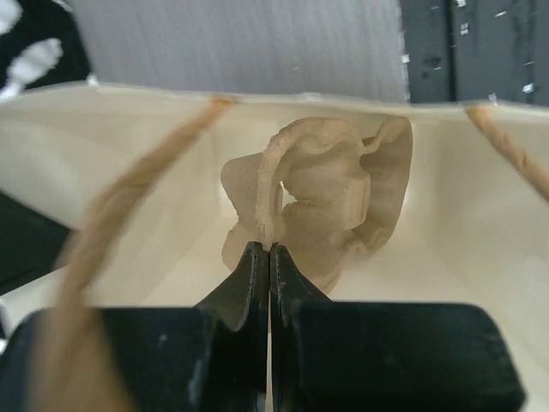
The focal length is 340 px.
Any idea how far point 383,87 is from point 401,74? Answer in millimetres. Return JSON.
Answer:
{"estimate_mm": 21}
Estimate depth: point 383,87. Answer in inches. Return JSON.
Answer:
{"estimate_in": 13.3}
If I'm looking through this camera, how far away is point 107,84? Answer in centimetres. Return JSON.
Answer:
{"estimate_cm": 44.0}
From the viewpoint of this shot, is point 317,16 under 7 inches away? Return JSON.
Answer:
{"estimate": false}
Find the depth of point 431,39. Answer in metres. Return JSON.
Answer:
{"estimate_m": 0.315}
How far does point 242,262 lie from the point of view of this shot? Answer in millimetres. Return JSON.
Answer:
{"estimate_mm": 116}
